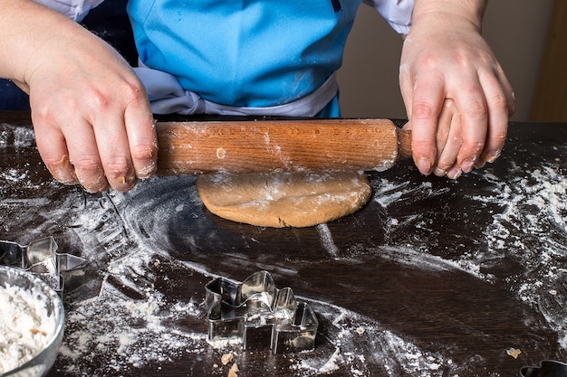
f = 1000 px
the dough at [283, 197] observed depth = 33.9 in
the metal cookie cutter at [259, 315] observed depth = 28.6 in
the wooden rolling pin at [280, 146] observed depth = 30.5 in
